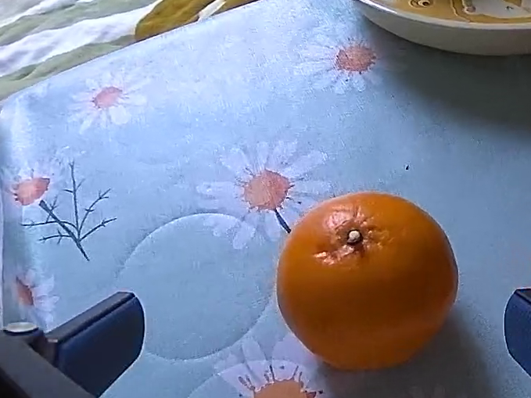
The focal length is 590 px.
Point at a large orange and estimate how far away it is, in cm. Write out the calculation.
Position in the image: (367, 278)
Endpoints: (302, 342), (429, 216)
Apparent size = sqrt((429 - 302)^2 + (342 - 216)^2) = 179 px
True size ≈ 5.8 cm
Depth = focal length * true size / apparent size = 590 * 5.8 / 179 = 19.1 cm
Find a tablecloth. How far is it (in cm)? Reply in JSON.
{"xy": [193, 124], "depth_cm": 30.1}
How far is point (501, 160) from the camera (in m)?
0.255
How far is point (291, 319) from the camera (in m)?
0.184
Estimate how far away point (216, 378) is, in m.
0.206
